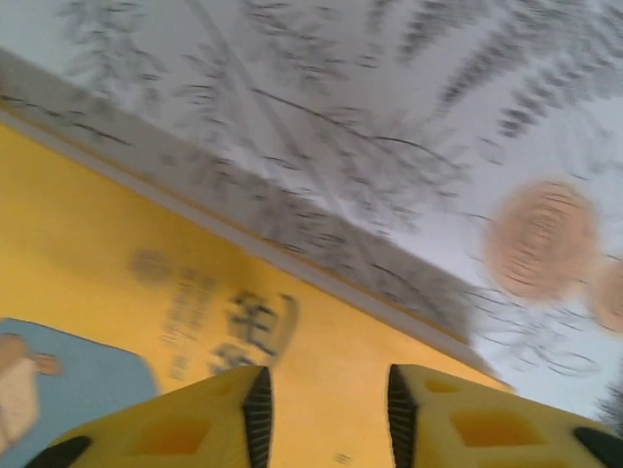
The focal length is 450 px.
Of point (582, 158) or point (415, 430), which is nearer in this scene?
point (415, 430)

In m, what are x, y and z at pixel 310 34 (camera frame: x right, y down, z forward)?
(0.000, -0.054, 0.120)

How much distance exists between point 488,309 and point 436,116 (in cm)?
6.6

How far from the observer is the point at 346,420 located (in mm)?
129

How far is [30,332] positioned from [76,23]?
0.079 m

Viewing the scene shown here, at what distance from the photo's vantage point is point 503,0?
0.123m

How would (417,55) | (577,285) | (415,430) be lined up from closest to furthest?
(415,430) < (417,55) < (577,285)

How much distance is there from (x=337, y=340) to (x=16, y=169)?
0.291 feet

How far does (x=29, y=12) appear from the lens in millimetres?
112

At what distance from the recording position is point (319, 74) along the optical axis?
4.84 inches

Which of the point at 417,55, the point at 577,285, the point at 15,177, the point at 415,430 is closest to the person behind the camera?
the point at 415,430

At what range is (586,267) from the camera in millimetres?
147

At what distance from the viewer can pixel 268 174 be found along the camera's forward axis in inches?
5.04

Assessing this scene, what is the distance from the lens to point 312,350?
12.2 cm

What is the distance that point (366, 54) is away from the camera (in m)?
0.123

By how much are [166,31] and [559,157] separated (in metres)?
0.122

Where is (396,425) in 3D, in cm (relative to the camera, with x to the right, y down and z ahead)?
(1.7, 3.7, 8.7)

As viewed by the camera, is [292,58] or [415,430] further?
[292,58]

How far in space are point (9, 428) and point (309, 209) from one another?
9.9 centimetres

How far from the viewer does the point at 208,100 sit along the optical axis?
12.1 centimetres

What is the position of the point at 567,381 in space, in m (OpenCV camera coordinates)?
(0.092, 0.053, 0.158)

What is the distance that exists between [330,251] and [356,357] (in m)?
0.032

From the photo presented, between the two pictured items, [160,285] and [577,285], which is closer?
[160,285]
